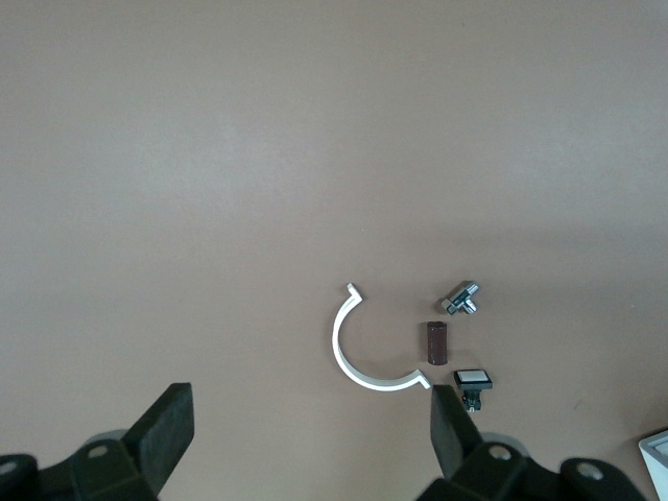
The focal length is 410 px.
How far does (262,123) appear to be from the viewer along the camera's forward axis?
589 millimetres

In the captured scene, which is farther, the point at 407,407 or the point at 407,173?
the point at 407,407

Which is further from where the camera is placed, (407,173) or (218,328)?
(218,328)

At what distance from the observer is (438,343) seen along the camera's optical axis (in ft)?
1.985

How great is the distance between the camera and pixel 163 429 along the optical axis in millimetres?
124

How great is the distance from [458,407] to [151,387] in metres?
0.648

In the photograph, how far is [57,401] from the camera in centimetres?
66.6

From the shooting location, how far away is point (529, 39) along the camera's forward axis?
0.561 metres

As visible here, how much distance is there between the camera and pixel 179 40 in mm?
575

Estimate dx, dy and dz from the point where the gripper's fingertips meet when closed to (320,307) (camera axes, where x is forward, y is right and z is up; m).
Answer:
(0.464, -0.015, -0.019)

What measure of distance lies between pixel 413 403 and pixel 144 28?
0.693 m

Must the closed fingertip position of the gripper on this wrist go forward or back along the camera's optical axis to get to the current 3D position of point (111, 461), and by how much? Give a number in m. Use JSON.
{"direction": "back", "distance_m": 0.064}

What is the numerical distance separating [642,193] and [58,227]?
88.0 cm

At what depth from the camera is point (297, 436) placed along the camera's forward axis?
0.662 metres

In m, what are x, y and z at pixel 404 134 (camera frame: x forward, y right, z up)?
(0.585, 0.097, 0.175)

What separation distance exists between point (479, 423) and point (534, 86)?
0.520 metres

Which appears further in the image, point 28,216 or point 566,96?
point 28,216

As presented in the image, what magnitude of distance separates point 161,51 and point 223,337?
435 millimetres

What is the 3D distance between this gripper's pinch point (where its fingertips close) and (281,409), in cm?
53.3

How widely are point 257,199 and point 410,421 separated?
1.400ft

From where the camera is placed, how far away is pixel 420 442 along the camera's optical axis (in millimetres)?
656

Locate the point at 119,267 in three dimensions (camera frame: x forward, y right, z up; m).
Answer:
(0.628, -0.340, -0.020)

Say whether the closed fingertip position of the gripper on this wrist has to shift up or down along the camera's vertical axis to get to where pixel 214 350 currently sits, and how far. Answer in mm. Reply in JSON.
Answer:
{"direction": "down", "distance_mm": 90}

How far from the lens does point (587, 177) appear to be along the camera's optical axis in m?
0.586

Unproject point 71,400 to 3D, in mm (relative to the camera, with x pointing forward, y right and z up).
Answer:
(665, -441, -241)
